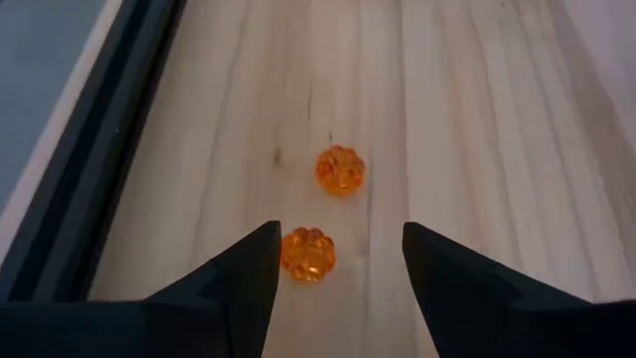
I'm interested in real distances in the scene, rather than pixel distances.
* **point (393,231) → point (433,266) length:** 6.4 centimeters
* **point (289,69) → point (366,272) length:** 11.6 centimeters
* **point (433,300) → point (558,178) length:** 13.9 centimeters
* **point (433,300) depth (from camera):** 8.6 centimeters
